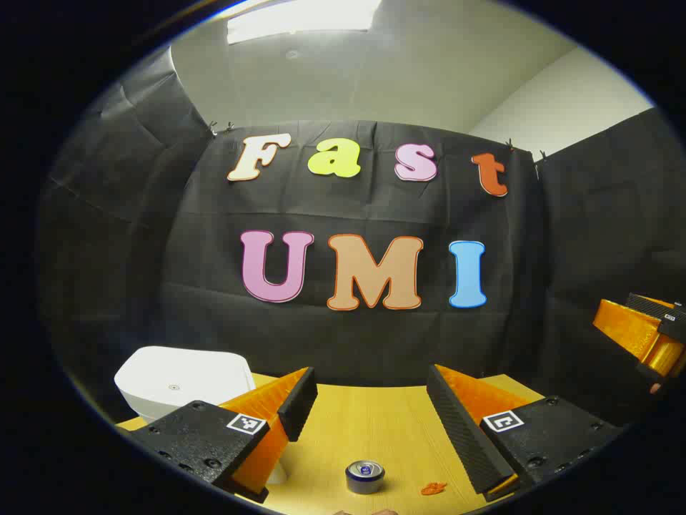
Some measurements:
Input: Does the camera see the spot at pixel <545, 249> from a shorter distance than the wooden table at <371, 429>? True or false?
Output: False
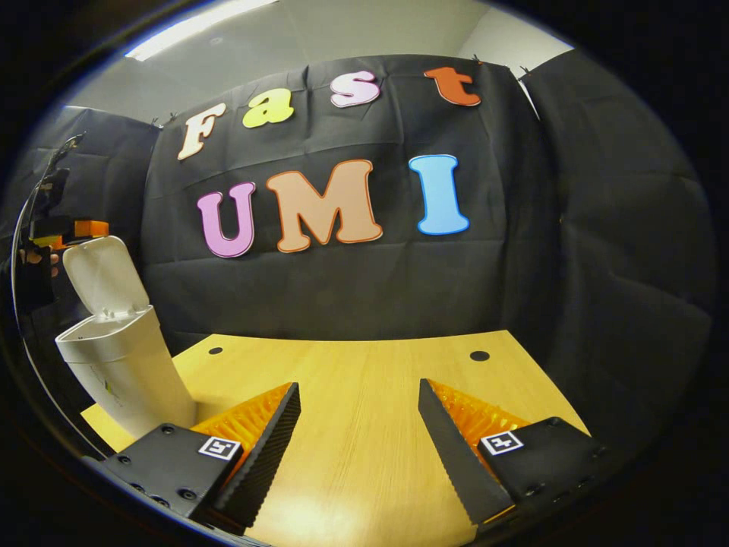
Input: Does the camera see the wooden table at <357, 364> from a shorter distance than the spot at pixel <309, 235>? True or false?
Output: True
